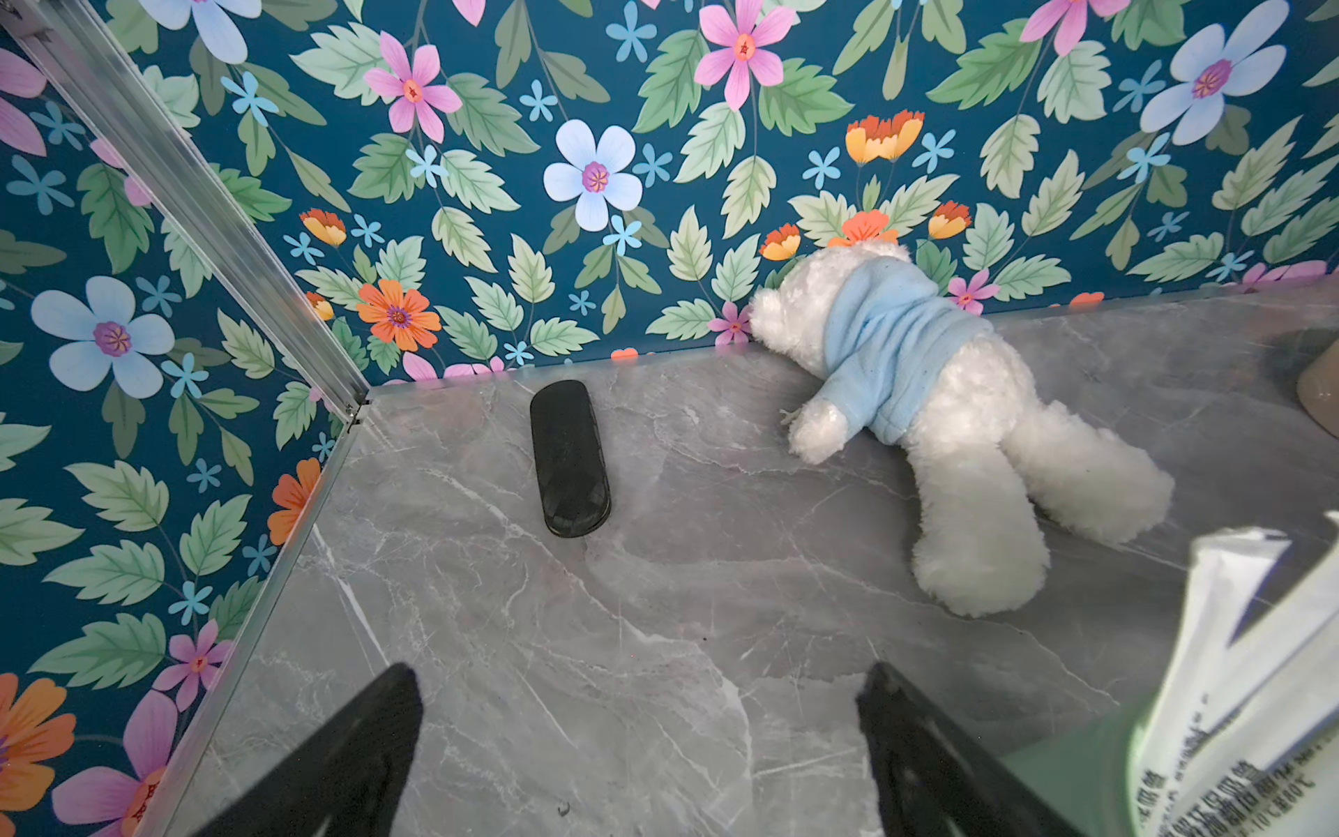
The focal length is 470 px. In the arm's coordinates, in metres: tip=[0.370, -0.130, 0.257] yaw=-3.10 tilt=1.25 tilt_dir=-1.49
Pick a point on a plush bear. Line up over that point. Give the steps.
Plush bear: pixel (918, 370)
Going straight down, the gripper lands at: (695, 831)
Error right in the image ≈ 0.182 m
Error up in the image ≈ 0.228 m
Image right, in the arm's axes = (cos(yaw), sin(yaw)) = (cos(-3.10), sin(-3.10)) = (-0.999, -0.042)
Image up, in the arm's axes = (-sin(yaw), cos(yaw)) = (0.042, -0.999)
Move = error right × image right + error up × image up = 0.182 × (-0.999, -0.042) + 0.228 × (0.042, -0.999) = (-0.172, -0.235) m
Goal = tip + move = (0.370, -0.130) + (-0.172, -0.235) = (0.198, -0.365) m
Length of the move = √((-0.172)² + (-0.235)²) = 0.291 m
Lined up already (within 0.02 m)? 0.291 ≥ 0.02, so no
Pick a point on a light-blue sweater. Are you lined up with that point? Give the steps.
Light-blue sweater: pixel (895, 333)
Going straight down, the gripper lands at: (695, 831)
Error right in the image ≈ 0.175 m
Error up in the image ≈ 0.259 m
Image right, in the arm's axes = (cos(yaw), sin(yaw)) = (cos(-3.10), sin(-3.10)) = (-0.999, -0.042)
Image up, in the arm's axes = (-sin(yaw), cos(yaw)) = (0.042, -0.999)
Move = error right × image right + error up × image up = 0.175 × (-0.999, -0.042) + 0.259 × (0.042, -0.999) = (-0.164, -0.266) m
Goal = tip + move = (0.370, -0.130) + (-0.164, -0.266) = (0.206, -0.396) m
Length of the move = √((-0.164)² + (-0.266)²) = 0.312 m
Lined up (within 0.02 m)? 0.312 ≥ 0.02, so no
